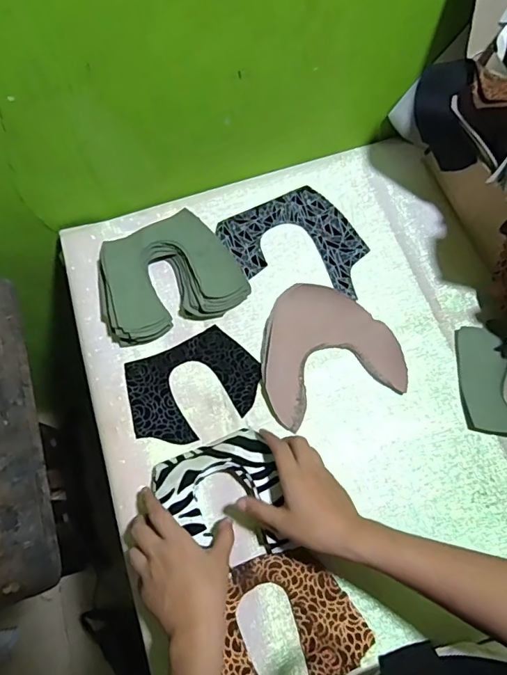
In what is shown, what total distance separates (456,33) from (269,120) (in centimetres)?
21.7

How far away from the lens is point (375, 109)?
2.044 ft

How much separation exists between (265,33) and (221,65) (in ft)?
0.176

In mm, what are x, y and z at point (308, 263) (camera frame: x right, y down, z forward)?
(72, -96, 627)

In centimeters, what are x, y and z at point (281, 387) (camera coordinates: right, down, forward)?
(3.2, 5.9, 56.5)

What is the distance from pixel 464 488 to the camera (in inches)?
21.01

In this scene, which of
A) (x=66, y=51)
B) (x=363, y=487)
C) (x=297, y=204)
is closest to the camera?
(x=66, y=51)

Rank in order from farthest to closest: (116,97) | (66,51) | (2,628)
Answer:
(2,628) > (116,97) > (66,51)

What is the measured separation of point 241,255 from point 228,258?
0.034 metres

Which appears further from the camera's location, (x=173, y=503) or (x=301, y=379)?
(x=301, y=379)

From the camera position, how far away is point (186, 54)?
0.475 meters

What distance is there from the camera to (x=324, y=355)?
1.918 feet

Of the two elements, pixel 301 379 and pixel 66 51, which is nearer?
pixel 66 51

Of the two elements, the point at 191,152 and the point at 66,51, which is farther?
the point at 191,152

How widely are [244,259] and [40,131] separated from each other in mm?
270

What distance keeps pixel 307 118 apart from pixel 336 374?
1.043 feet

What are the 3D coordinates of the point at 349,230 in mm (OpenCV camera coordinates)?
(126, -141, 638)

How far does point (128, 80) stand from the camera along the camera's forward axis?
1.570 ft

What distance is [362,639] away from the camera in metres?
0.484

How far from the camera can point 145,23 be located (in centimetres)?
43.5

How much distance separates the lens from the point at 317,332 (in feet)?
1.922

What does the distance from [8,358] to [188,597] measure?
36.9 centimetres

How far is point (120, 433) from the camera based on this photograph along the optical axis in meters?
0.556
